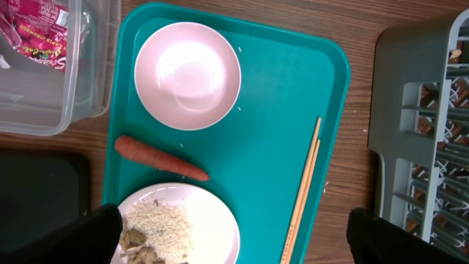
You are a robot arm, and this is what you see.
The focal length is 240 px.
Q: If the left half of the photo were blacked out, could you still see the red snack wrapper?
A: no
Q: If a plate must go to the right of both the red snack wrapper and the orange carrot in the image, which one must it go beside, the orange carrot or the red snack wrapper?
A: the orange carrot
Q: Which vertical edge of the frame is the closest one to the orange carrot, left or right?
A: left
